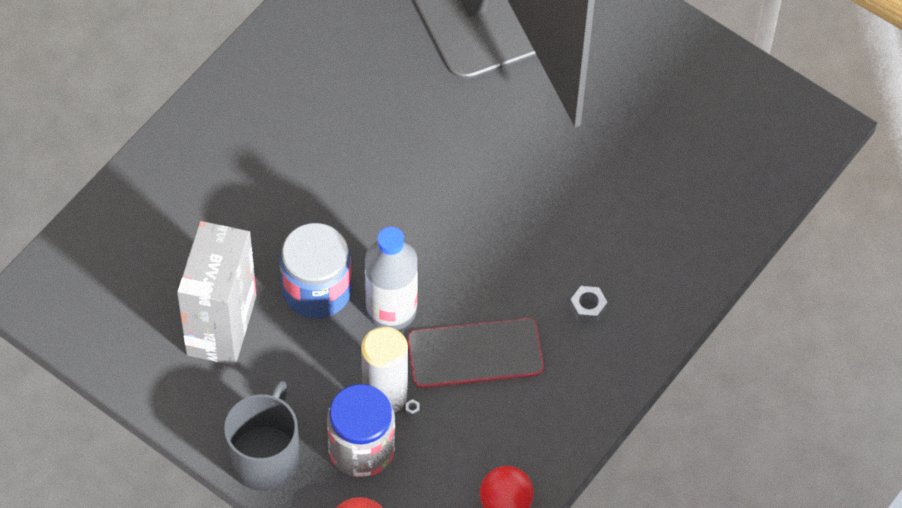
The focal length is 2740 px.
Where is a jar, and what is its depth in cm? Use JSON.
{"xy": [361, 430], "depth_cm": 314.6}
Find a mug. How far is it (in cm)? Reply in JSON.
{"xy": [263, 440], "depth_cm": 324.8}
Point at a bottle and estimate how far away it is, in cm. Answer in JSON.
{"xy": [391, 281], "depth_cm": 321.6}
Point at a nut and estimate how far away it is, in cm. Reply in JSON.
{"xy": [412, 403], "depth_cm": 327.4}
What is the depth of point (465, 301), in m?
3.346
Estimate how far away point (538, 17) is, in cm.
332.4
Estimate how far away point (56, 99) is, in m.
4.488
